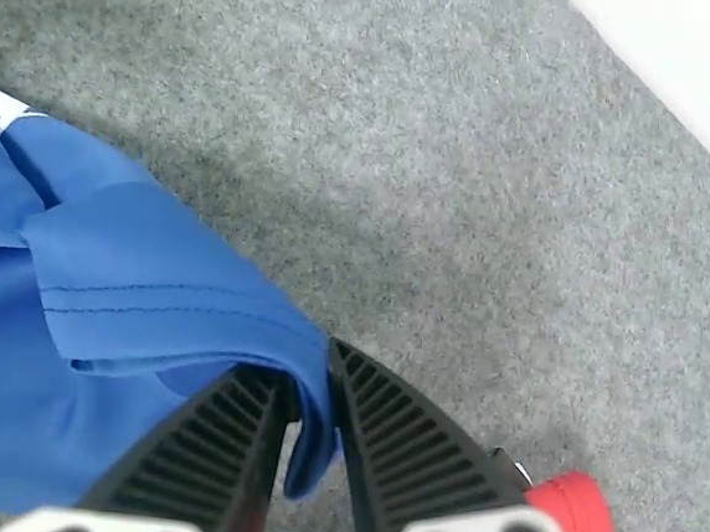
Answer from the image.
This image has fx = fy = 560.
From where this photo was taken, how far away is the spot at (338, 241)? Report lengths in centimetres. 28.9
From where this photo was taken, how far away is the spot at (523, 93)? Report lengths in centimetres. 33.0
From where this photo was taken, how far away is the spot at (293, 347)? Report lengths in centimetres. 12.0
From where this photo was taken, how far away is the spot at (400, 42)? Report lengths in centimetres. 30.1
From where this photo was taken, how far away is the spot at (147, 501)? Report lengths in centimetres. 8.2
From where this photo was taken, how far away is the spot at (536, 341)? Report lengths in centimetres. 33.6
